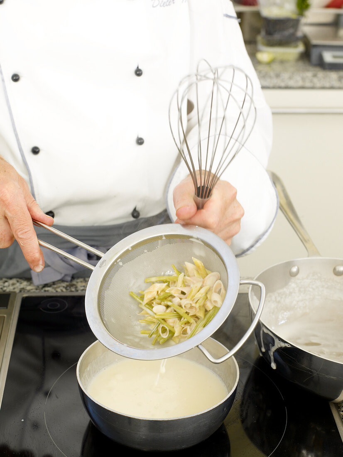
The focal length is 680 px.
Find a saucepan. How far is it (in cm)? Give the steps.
Pixel: (155, 426)
Edge pixels: (83, 402), (231, 405)
Apparent span = √((231 − 83)² + (405 − 402)²) = 148 px
Real span ≈ 17.7 cm
Distance from the camera = focal length × real span / apparent span = 680 × 17.7 / 148 = 81.3 cm
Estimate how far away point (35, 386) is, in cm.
93.2
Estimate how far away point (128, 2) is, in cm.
109.3
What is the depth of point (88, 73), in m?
1.115
